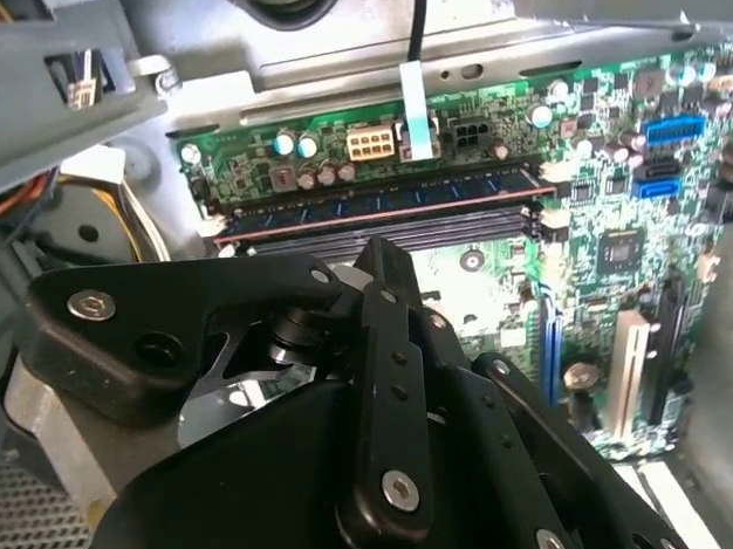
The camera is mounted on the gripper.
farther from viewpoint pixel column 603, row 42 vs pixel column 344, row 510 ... pixel column 603, row 42
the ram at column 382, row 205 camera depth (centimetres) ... 18.5
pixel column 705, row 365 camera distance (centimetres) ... 25.1
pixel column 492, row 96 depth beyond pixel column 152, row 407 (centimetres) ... 12.4
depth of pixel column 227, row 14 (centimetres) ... 18.8
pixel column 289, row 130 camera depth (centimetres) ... 19.7
